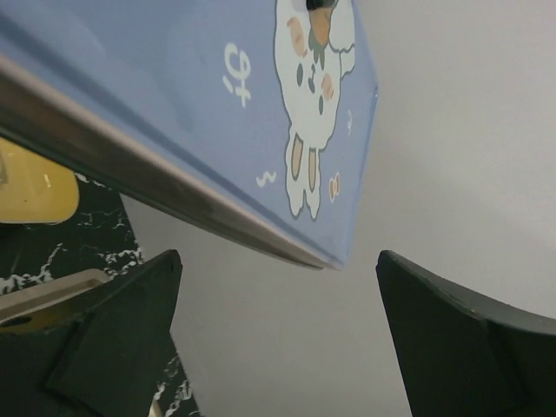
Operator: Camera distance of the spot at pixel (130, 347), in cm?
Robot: 9.8cm
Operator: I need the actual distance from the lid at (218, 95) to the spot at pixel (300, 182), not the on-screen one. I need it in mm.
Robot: 45mm
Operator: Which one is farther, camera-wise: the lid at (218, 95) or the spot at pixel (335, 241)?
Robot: the spot at pixel (335, 241)
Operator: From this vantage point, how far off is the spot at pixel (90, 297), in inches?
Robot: 3.5in
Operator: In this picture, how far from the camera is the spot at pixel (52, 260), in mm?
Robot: 355mm
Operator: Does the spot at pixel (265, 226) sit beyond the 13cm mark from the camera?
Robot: nope
